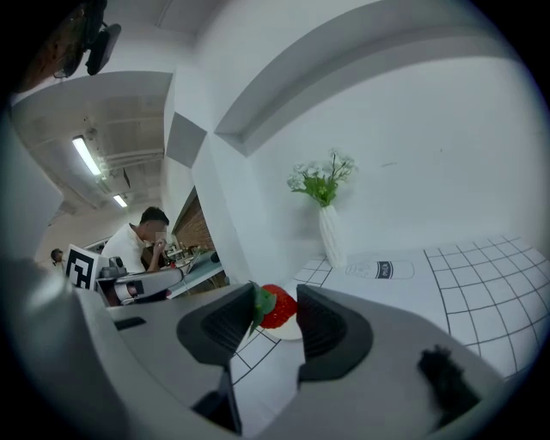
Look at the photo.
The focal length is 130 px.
[request] how far away is the point at (236, 155) from the camera in this shot
A) 0.627 meters B) 0.322 meters
[reply] A) 0.627 meters
[request] how far away is the red strawberry at (277, 307) from the camera in this shot
A) 0.287 meters B) 0.168 meters C) 0.098 meters D) 0.493 meters
[reply] C) 0.098 meters
[request] how far away is the point at (309, 125) from the camera in this shot
A) 0.410 meters B) 0.737 meters
[reply] A) 0.410 meters
[request] how far away is the point at (180, 197) from the camera in this shot
A) 1.391 meters B) 0.706 meters C) 0.358 meters D) 0.182 meters
[reply] A) 1.391 meters
[request] how far away is the point at (316, 214) from the camera in this shot
A) 0.298 meters B) 0.498 meters
[reply] B) 0.498 meters
[request] how far away is the point at (303, 323) from the camera in this shot
A) 0.043 meters B) 0.021 meters C) 0.010 meters D) 0.091 meters
[reply] D) 0.091 meters
[request] How far apart are the point at (316, 214) and the red strawberry at (277, 307) in real space, point to point?
A) 0.311 meters B) 0.440 meters
[reply] B) 0.440 meters
[request] Which one is closer to the lens, the point at (284, 156) or the point at (186, 206), in this image?
A) the point at (284, 156) B) the point at (186, 206)
[reply] A) the point at (284, 156)
